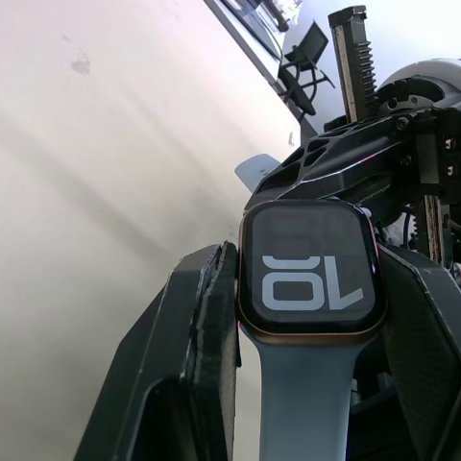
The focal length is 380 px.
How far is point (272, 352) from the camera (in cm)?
8.5
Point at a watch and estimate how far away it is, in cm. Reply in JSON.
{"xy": [309, 279], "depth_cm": 8.6}
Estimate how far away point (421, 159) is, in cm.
15.1
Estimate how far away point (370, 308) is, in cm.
8.1
